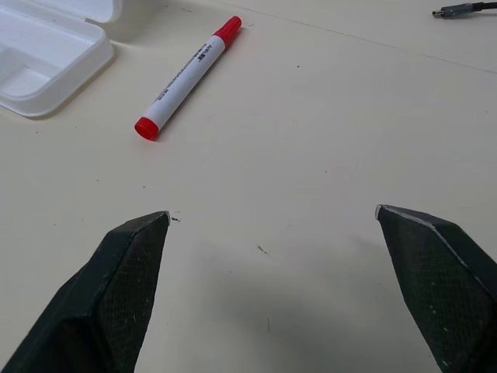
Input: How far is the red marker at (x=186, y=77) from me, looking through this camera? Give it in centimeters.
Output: around 19.8 cm
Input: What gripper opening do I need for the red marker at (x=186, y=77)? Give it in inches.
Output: around 0.5 in
